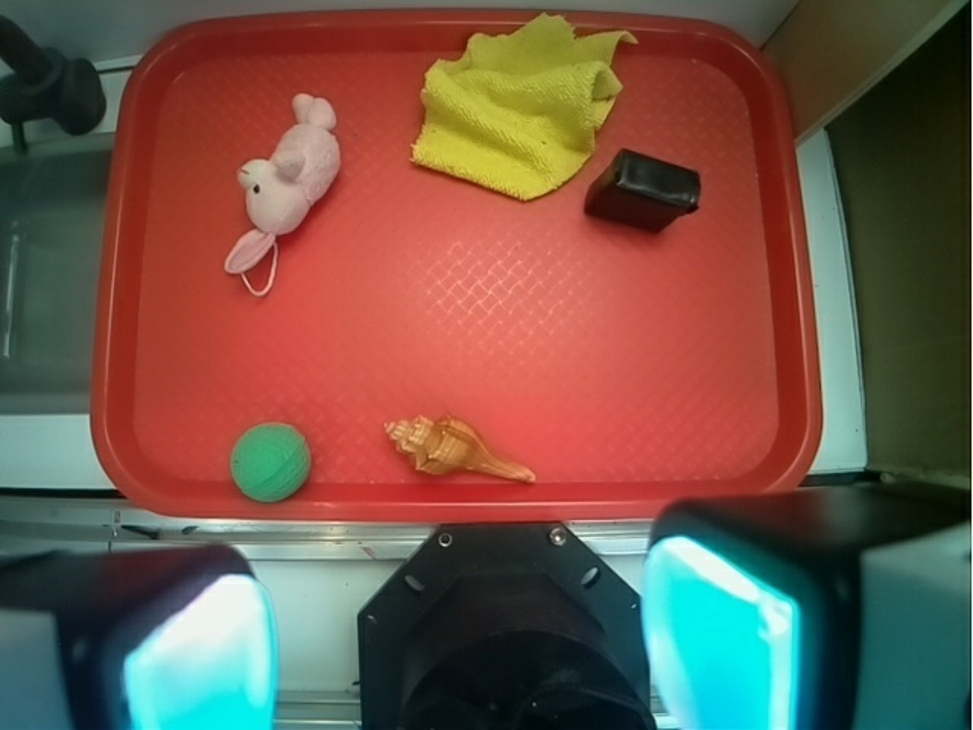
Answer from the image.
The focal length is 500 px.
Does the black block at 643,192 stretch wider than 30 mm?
yes
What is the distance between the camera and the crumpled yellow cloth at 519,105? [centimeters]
roughly 28.8 cm
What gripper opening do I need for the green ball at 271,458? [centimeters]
roughly 3.8 cm
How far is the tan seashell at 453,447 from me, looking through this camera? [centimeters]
roughly 25.8 cm
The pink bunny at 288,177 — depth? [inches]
roughly 10.4 in
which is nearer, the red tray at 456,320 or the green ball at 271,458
the green ball
